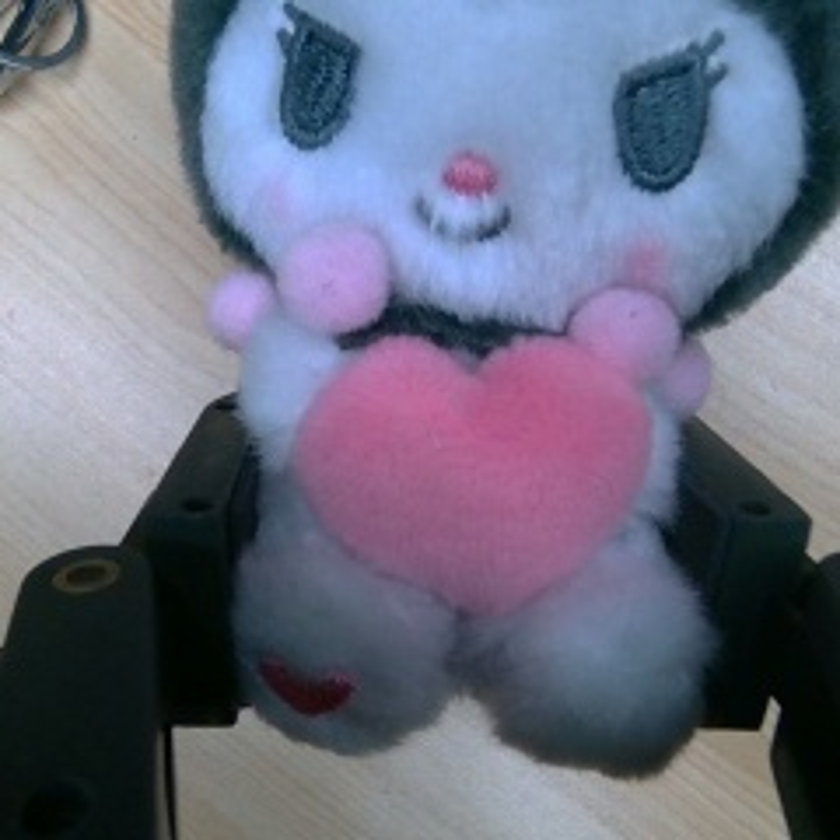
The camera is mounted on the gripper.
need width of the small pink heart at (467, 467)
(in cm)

3.0

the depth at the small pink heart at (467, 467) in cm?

7.0

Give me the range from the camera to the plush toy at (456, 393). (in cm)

7.1

